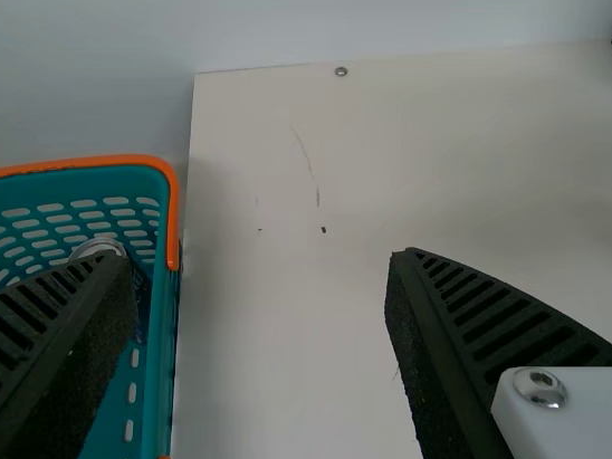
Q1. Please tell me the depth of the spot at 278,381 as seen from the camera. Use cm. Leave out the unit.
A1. 33.3

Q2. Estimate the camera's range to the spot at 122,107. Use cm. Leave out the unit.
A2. 52.7

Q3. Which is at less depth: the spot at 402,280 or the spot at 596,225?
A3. spot at 402,280

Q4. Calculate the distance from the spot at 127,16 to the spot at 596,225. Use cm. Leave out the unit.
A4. 48.7

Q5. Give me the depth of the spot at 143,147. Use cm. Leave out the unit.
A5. 59.2

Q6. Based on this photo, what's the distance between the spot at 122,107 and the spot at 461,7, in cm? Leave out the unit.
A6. 40.6

